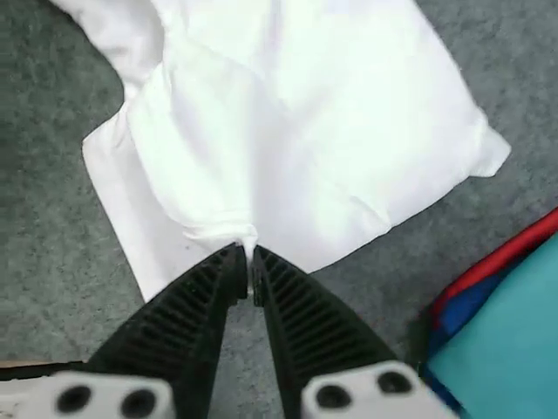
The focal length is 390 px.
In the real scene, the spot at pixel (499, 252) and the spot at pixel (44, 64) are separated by 29.7 centimeters, point to point.
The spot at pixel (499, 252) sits 26.6 centimeters from the camera.
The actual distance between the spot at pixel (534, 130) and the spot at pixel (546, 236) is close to 7.1 centimeters.
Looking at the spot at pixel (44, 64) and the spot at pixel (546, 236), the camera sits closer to the spot at pixel (44, 64).
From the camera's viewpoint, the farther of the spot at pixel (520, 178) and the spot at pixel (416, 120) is the spot at pixel (520, 178).
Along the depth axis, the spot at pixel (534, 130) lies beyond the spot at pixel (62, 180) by 4.6 centimeters.
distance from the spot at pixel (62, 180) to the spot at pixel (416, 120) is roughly 19.1 centimeters
